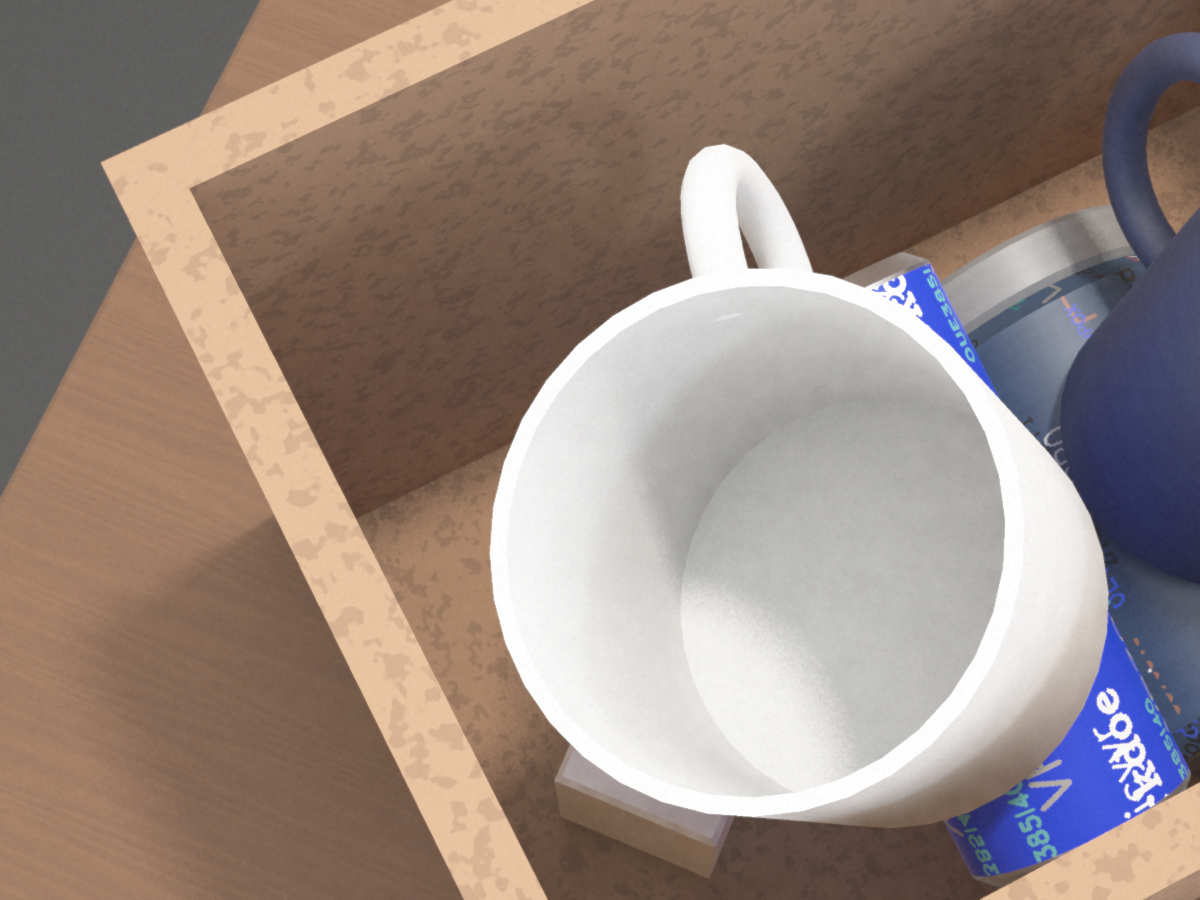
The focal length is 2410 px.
In this picture, how far from the camera is the point at (1155,338), in cm? 49 centimetres
Distance of the mug at (791,545) relative to the point at (748,325), in cm? 8 centimetres
Is the mug at (791,545) in front of the point at (410,604), as seen from the camera? Answer yes or no. yes
